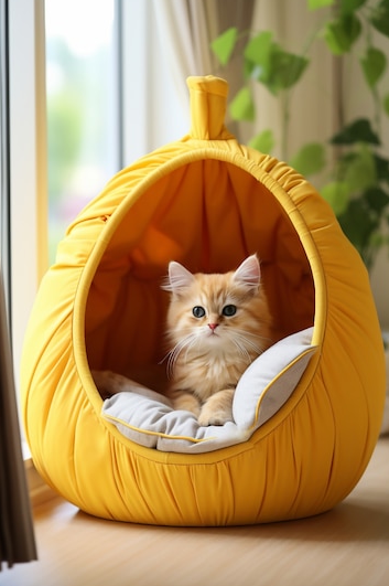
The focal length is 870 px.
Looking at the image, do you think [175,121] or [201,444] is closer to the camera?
[201,444]

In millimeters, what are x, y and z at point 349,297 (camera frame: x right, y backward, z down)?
(400, -2236, 11)

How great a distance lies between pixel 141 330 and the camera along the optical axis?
8.91 feet

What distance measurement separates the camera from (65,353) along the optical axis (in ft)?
7.26

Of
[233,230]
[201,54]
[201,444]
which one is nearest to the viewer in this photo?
[201,444]

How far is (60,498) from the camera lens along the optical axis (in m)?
2.57

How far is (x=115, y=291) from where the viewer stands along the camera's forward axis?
263 cm

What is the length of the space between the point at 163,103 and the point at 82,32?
46 centimetres

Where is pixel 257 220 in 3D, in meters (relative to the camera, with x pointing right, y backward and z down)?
(0.19, -2.66, -0.22)

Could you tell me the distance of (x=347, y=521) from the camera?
2.28 meters

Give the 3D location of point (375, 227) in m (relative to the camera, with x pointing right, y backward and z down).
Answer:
(0.72, -3.48, -0.26)

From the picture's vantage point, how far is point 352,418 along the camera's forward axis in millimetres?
2154

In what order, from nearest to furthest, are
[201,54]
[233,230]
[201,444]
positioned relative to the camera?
[201,444], [233,230], [201,54]

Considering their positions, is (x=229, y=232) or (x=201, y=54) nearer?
(x=229, y=232)

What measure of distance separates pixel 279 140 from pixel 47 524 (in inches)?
93.7

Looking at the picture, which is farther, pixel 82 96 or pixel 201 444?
pixel 82 96

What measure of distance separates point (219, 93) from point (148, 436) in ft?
3.44

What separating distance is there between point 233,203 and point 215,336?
0.52 metres

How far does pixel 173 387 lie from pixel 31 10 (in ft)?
4.00

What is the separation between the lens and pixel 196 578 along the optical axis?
6.19 ft

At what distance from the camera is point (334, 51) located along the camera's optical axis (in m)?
3.46

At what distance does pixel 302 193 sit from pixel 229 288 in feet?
1.07

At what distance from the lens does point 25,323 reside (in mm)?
2804
